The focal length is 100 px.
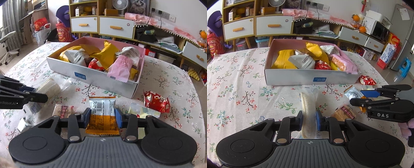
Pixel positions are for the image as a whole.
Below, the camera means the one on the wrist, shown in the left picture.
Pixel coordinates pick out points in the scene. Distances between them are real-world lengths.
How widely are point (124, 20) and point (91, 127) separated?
3.211 ft

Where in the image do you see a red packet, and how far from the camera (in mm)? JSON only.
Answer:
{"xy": [156, 103], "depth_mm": 159}

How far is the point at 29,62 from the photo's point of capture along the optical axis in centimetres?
32.2

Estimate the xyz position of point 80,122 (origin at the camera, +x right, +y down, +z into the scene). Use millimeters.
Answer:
(-23, 35, 91)

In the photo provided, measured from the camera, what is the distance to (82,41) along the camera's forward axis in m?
0.356

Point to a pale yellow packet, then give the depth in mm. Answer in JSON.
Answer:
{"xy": [142, 111], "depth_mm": 162}

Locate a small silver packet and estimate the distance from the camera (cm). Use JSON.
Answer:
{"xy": [24, 124], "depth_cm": 12.4}

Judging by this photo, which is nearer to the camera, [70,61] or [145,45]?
[70,61]

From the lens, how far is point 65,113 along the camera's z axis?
0.483ft

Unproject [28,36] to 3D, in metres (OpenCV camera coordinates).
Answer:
(-1.701, -1.191, 1.462)

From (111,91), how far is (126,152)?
0.166 meters

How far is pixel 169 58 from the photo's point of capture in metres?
0.827

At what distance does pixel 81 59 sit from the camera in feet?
0.740

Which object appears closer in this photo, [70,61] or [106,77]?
[106,77]

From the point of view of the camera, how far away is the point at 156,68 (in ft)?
0.927

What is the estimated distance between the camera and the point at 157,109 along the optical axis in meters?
0.158

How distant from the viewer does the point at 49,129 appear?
61 millimetres

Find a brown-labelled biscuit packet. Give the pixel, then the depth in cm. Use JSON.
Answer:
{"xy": [64, 109], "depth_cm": 15.1}

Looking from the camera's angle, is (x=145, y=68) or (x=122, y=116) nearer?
(x=122, y=116)

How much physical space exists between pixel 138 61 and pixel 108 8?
0.981 meters

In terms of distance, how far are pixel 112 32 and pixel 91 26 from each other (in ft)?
0.879
